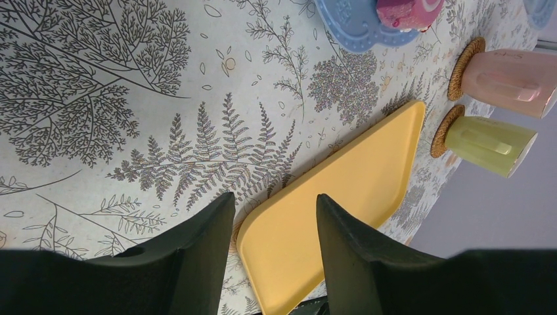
**Question:** what sideways move puts the gripper in line with the pink mug at (509, 78)?
**Answer:** Right by 30.8 centimetres.

**Question:** Estimate the distance from the fingertips to the yellow tray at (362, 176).
**Answer:** 25.3 centimetres.

**Question:** How far away along the pointing direction is the pink mug at (509, 78) from the gripper fingertips?
**Answer:** 24.2 centimetres.

